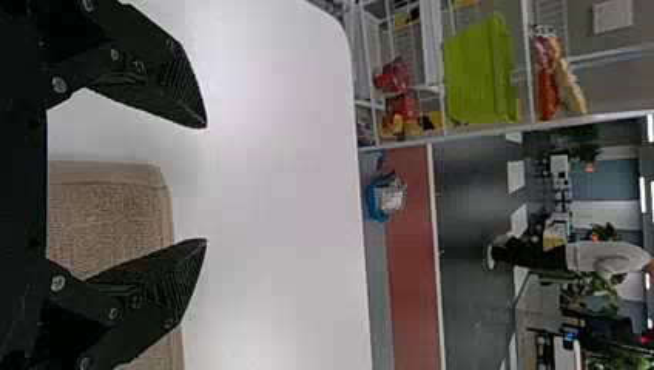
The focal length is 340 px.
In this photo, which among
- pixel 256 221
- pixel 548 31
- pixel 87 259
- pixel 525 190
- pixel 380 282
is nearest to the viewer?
pixel 87 259

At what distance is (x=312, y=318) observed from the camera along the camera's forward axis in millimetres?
355

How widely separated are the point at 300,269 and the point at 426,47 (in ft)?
4.874

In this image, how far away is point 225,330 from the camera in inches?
10.81

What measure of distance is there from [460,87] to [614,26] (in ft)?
2.801

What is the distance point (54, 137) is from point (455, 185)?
3.565 m

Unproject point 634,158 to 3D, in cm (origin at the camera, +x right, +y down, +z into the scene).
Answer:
(910.9, -75.9, 979.8)

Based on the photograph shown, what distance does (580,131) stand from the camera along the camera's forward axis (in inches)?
415.80

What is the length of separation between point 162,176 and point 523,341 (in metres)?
7.244

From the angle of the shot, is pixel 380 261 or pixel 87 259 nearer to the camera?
pixel 87 259

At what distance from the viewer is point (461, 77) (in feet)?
3.810

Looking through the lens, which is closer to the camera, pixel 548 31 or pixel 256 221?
pixel 256 221

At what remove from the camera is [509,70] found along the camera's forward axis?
3.850 ft

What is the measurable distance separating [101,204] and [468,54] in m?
1.222

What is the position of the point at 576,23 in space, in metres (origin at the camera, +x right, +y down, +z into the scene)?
(1.127, -0.724, 1.497)

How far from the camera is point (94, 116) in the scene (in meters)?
0.208

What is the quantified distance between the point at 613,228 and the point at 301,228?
11018 mm

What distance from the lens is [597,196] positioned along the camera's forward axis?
10217 millimetres

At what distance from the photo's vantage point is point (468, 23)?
1.726m

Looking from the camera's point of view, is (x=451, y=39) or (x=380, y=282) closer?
(x=451, y=39)

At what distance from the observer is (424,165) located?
2838mm

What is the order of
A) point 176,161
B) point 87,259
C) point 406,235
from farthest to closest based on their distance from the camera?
point 406,235 > point 176,161 > point 87,259

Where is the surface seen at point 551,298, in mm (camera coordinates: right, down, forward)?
(5275, 2703, 7781)
